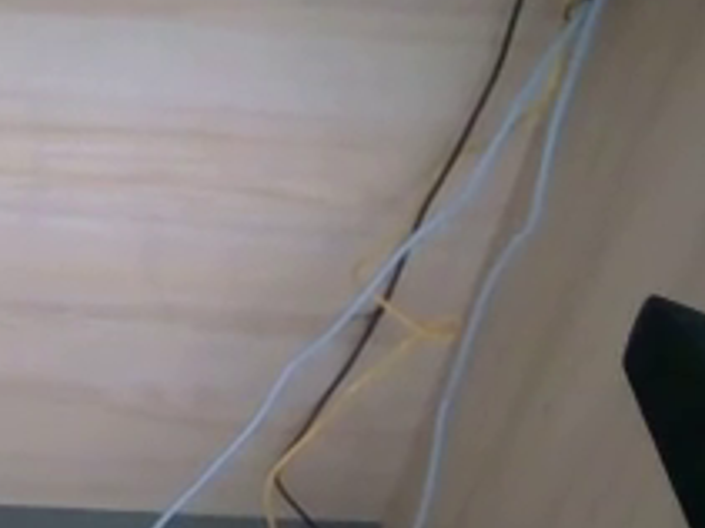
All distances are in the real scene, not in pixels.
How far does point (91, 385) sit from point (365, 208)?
1.079 ft

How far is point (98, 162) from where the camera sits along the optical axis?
0.926 meters

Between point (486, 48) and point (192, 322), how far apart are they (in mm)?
360

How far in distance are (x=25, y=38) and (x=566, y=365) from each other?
1.570 ft

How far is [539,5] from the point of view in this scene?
882 mm

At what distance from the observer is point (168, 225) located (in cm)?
97.9

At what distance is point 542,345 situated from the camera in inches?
36.31

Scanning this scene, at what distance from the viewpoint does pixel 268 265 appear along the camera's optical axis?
102.3 centimetres

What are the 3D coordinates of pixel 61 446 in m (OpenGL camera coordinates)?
(-0.306, -0.194, -1.147)

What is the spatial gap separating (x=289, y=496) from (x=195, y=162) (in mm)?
451

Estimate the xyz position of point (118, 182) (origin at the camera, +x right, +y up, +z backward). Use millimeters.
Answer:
(-198, 68, -942)

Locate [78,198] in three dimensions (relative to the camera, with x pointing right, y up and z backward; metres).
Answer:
(-0.234, 0.055, -0.946)

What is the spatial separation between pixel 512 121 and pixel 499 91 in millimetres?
26

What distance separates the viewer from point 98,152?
91.9 centimetres

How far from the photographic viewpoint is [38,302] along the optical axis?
101.2 cm

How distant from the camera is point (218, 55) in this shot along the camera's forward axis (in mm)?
883

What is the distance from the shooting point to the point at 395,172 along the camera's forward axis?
38.39 inches

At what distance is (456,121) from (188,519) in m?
0.550
